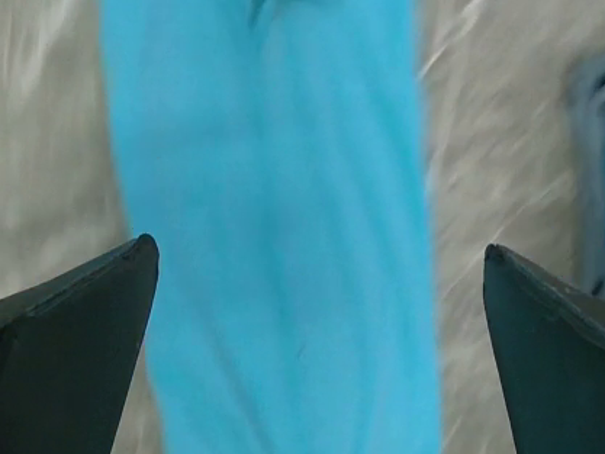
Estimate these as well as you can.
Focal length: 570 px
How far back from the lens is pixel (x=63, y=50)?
~29.0 centimetres
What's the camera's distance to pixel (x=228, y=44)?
~32.3 centimetres
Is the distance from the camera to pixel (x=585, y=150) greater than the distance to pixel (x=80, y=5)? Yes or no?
Yes
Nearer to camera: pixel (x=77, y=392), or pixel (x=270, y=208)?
Pixel (x=77, y=392)
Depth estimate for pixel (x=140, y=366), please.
~33.3 centimetres
